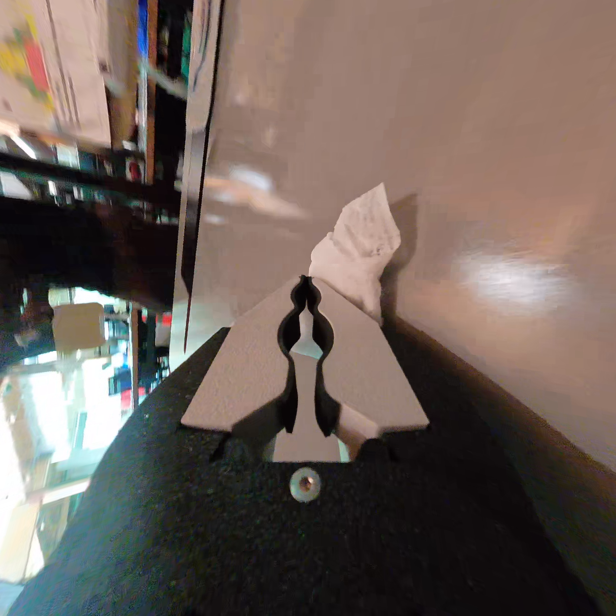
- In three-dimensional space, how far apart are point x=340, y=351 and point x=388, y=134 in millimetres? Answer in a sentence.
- The distance of point x=340, y=351 from point x=388, y=134 is about 96 mm.
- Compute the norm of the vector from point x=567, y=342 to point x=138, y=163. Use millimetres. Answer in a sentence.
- The distance separating point x=567, y=342 and point x=138, y=163 is roughly 1706 mm.
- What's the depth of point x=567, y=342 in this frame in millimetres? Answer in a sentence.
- From the viewpoint of this photo, point x=567, y=342 is 67 mm away.
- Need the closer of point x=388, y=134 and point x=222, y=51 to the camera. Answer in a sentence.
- Between point x=388, y=134 and point x=222, y=51, the one that comes first in depth is point x=388, y=134.
